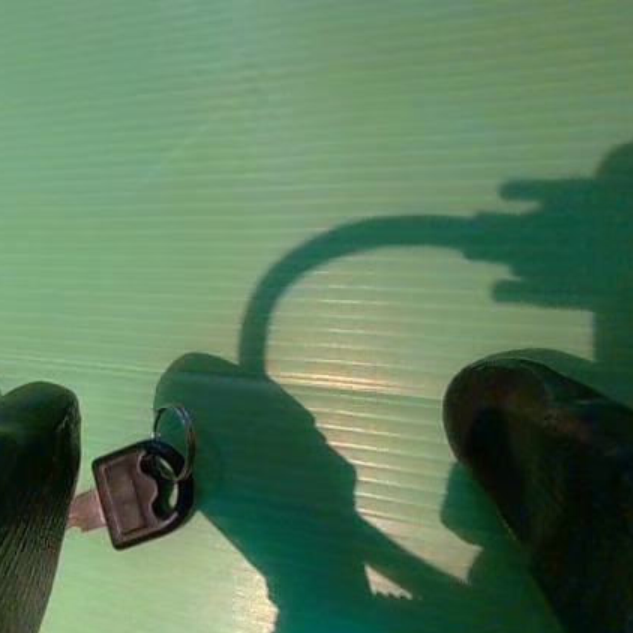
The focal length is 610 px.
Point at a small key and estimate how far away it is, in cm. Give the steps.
Location: (128, 501)
Edges: (111, 453), (144, 541)
Apparent size = √((144 - 111)² + (541 - 453)²) = 94 px
Real size ≈ 1.8 cm
Depth = focal length · real size / apparent size = 610 · 1.8 / 94 = 11.7 cm
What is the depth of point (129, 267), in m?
0.13
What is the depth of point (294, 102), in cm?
12.0
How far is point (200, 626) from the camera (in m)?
0.12
